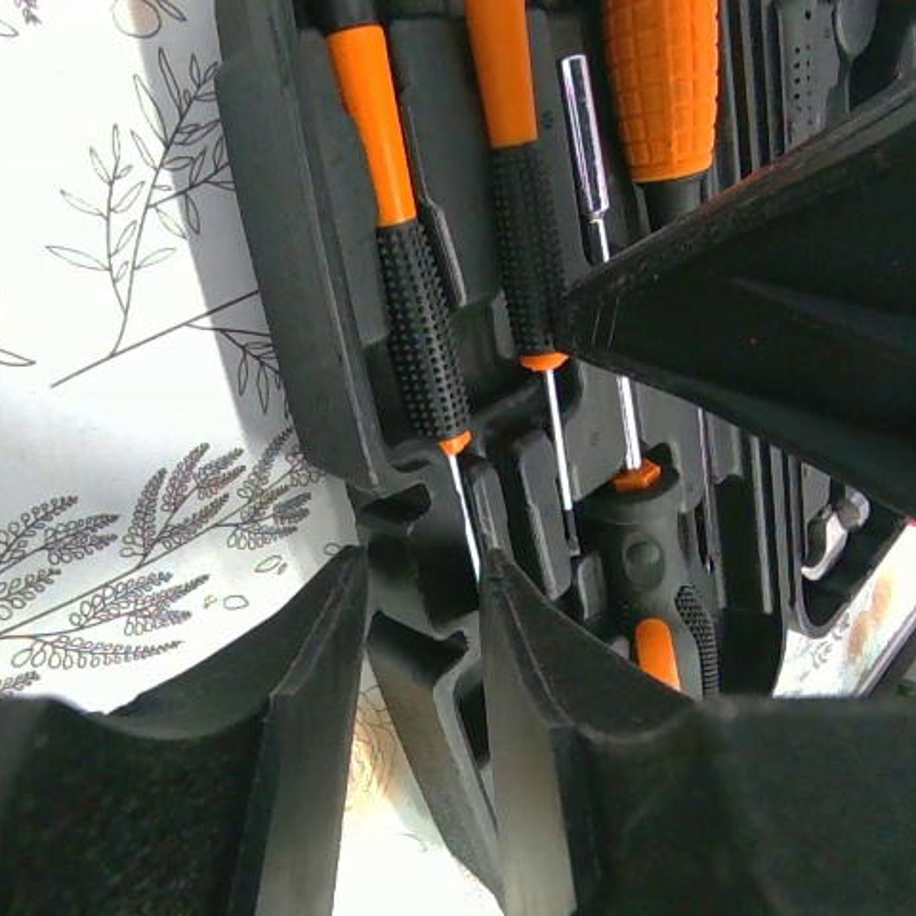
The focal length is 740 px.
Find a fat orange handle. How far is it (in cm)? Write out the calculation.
Position in the image: (659, 39)
Endpoints: (615, 91), (716, 91)
Span in pixels = 716 - 615 = 101 px
Physical span ~ 2.4 cm
Depth = focal length * physical span / span in pixels = 740 * 2.4 / 101 = 17.6 cm
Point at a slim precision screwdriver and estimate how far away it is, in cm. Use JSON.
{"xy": [422, 348], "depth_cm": 13.8}
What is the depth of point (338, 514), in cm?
16.4
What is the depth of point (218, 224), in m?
0.137
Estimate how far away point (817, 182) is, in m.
0.110
